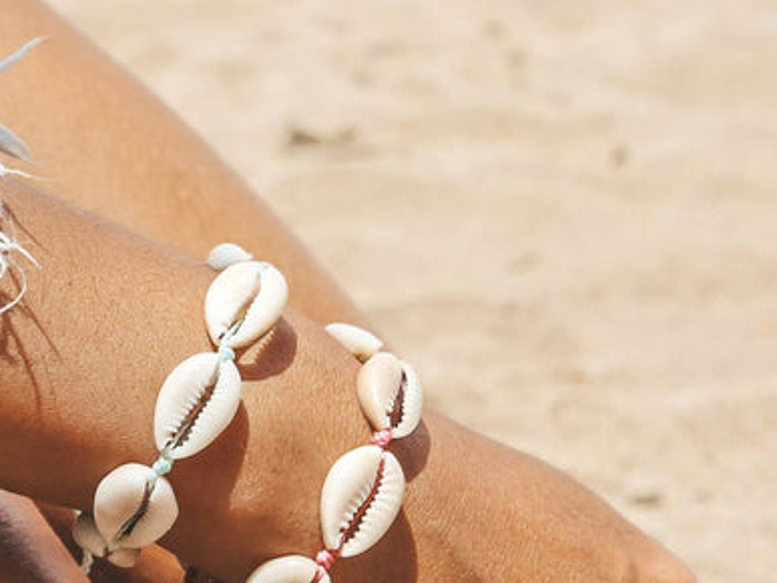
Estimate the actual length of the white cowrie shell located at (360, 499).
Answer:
It comes to about 0.8 inches.
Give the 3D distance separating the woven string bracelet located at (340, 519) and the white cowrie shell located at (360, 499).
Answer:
approx 0.2 inches
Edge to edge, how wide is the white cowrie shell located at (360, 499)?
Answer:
Approximately 0.5 inches.
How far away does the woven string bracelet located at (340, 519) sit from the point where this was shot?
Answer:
Looks like 15.3 inches.
